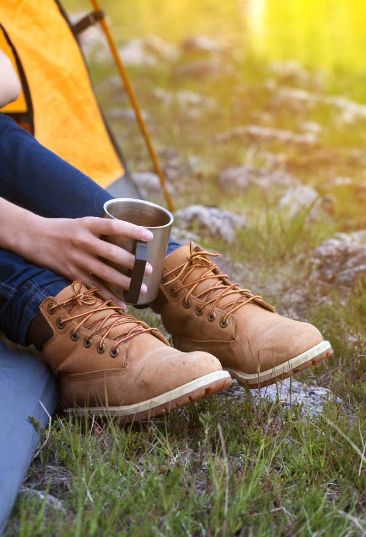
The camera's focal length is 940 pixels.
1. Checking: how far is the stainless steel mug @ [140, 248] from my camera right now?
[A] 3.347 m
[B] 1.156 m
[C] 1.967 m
[B] 1.156 m
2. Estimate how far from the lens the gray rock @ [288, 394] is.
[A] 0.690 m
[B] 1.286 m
[B] 1.286 m
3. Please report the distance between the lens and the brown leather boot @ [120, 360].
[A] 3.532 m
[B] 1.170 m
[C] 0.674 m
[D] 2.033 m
[B] 1.170 m
